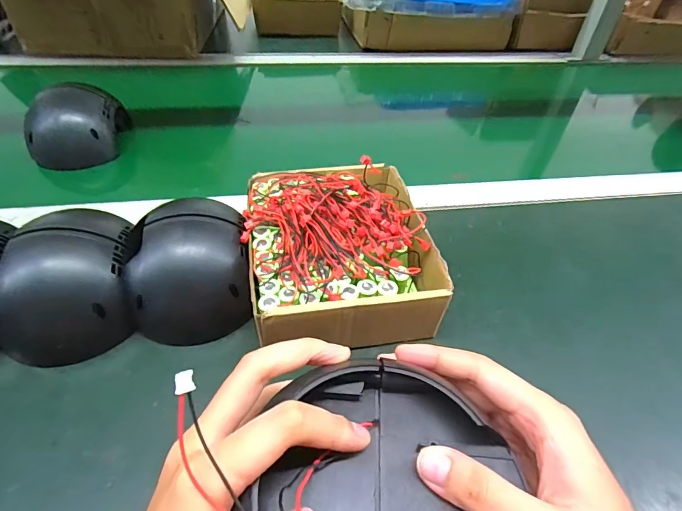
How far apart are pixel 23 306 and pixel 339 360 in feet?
0.773

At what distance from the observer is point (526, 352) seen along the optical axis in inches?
11.93

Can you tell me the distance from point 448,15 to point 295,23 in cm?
33.1

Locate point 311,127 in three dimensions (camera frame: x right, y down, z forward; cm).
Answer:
(-6.5, -28.3, 86.4)

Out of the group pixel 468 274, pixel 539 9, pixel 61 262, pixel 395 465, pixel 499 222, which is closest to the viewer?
pixel 395 465

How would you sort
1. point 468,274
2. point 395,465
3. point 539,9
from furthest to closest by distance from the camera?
point 539,9
point 468,274
point 395,465

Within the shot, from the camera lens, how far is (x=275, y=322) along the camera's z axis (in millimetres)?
246

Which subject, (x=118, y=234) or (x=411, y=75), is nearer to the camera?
(x=118, y=234)

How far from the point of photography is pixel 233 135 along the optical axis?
0.771 meters

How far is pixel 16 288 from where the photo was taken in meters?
0.270

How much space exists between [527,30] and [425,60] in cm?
20.4

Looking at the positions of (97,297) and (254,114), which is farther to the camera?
(254,114)

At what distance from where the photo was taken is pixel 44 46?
66.6 centimetres

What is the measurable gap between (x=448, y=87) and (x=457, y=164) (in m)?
0.191

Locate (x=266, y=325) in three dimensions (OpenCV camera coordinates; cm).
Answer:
(-4.7, 4.4, 24.4)

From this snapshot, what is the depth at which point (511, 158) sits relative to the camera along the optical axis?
96.1cm

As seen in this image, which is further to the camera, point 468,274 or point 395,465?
point 468,274

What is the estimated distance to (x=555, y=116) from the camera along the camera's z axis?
87.9 centimetres

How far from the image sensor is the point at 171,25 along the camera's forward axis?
666 mm

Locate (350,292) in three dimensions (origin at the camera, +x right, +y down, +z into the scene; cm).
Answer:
(0.6, 2.5, 26.4)

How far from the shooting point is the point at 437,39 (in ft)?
2.517

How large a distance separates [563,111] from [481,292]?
2.417 ft

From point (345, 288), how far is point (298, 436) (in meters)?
0.127
